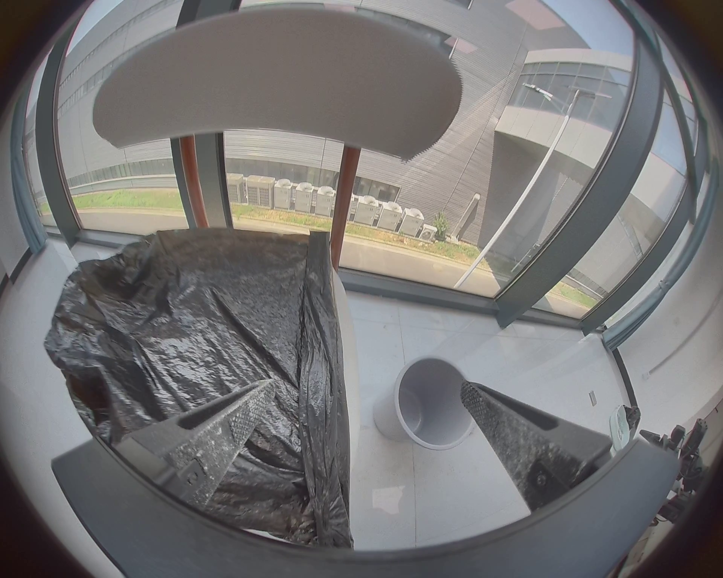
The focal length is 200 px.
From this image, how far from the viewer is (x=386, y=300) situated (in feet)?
2.920

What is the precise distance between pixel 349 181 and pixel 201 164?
1.731ft

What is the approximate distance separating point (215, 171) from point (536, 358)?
5.831ft

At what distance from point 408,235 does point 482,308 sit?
618 millimetres

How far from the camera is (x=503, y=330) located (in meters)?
0.966

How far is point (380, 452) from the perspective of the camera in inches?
18.99

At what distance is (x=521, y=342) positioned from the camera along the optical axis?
3.091ft

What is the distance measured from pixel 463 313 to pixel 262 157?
3.690ft

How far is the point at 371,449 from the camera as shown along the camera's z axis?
485mm

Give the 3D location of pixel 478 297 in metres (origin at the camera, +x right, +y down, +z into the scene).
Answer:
(0.661, 0.043, 1.017)

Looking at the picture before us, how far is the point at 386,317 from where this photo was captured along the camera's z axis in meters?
0.826

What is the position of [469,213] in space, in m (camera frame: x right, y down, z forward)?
(0.418, -0.297, 0.674)

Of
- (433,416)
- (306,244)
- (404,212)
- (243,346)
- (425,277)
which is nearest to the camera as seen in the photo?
(243,346)

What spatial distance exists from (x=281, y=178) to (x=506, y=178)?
2.647 ft

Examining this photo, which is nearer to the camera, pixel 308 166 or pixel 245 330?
pixel 245 330

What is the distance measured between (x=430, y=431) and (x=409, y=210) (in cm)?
73.7

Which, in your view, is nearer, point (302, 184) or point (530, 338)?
point (302, 184)

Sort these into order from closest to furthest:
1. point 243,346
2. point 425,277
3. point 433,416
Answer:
point 243,346
point 433,416
point 425,277

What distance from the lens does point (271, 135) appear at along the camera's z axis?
0.482 m

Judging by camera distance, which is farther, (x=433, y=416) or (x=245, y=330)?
(x=433, y=416)

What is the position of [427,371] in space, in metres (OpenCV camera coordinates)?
(0.183, 0.231, 0.508)

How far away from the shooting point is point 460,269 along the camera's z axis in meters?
0.885

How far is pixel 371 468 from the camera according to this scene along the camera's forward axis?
0.446 meters
